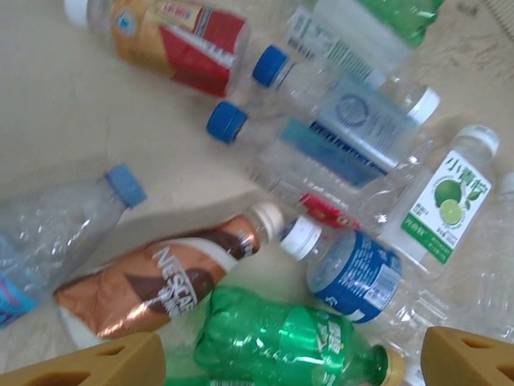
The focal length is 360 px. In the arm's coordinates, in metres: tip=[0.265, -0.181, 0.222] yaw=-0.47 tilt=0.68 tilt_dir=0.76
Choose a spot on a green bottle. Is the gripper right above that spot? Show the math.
Green bottle: at (301, 349)
Spot straight below the gripper: (228, 304)
Offset right in the picture ≈ 0.050 m
Offset up in the picture ≈ -0.030 m
Picture right, in the arm's axes = (cos(yaw), sin(yaw)) = (cos(-0.47), sin(-0.47)) = (0.892, -0.453)
Picture up, in the arm's axes = (-sin(yaw), cos(yaw)) = (0.453, 0.892)
Move = offset right · picture right + offset up · picture up = 0.050 · (0.892, -0.453) + (-0.030) · (0.453, 0.892) = (0.031, -0.049) m
Target = tip + move = (0.265, -0.181) + (0.031, -0.049) = (0.296, -0.230) m
Distance to move = √(0.031² + (-0.049)²) = 0.058 m
Lined up (within 0.02 m)? 0.058 ≥ 0.02, so no
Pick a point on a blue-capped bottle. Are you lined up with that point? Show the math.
Blue-capped bottle: at (53, 227)
Spot straight below the gripper: (228, 304)
Offset right in the picture ≈ -0.117 m
Offset up in the picture ≈ 0.049 m
Picture right, in the arm's axes = (cos(yaw), sin(yaw)) = (cos(-0.47), sin(-0.47)) = (0.892, -0.453)
Picture up, in the arm's axes = (-sin(yaw), cos(yaw)) = (0.453, 0.892)
Move = offset right · picture right + offset up · picture up = -0.117 · (0.892, -0.453) + 0.049 · (0.453, 0.892) = (-0.082, 0.097) m
Target = tip + move = (0.265, -0.181) + (-0.082, 0.097) = (0.183, -0.084) m
Distance to move = √((-0.082)² + 0.097²) = 0.127 m
Lined up (within 0.02 m)? 0.127 ≥ 0.02, so no
